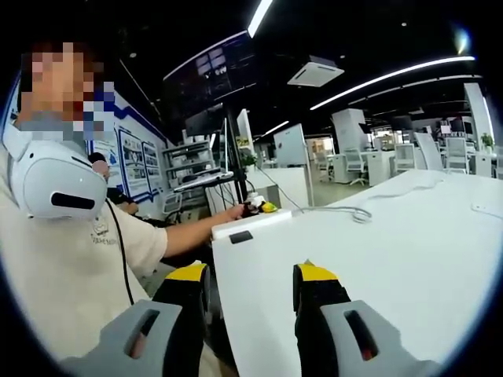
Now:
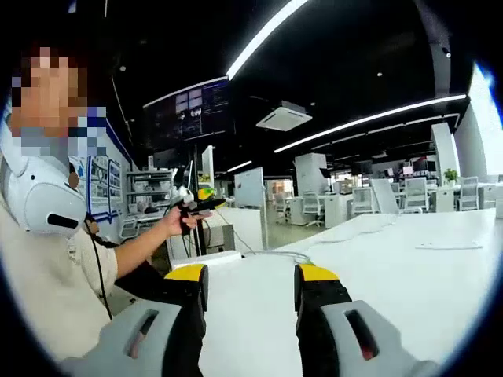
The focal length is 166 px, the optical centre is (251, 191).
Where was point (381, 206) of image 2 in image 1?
[427, 161]
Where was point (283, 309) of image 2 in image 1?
[348, 279]
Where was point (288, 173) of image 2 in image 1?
[327, 131]
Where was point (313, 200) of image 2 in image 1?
[355, 157]
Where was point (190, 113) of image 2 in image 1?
[215, 72]
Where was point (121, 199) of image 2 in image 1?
[160, 177]
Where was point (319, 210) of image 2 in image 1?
[362, 167]
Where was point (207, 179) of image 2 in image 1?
[245, 142]
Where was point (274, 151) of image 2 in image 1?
[310, 108]
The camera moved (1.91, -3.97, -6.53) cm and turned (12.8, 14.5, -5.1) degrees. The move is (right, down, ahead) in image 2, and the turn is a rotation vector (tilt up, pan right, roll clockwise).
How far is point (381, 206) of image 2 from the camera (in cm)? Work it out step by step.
Same point in image 1: (427, 161)
Lens distortion: too large to triangulate
Depth by eye ≈ 102.9 cm
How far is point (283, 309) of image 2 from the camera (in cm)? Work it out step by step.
Same point in image 1: (348, 279)
Lens distortion: too large to triangulate
Depth by eye ≈ 22.9 cm
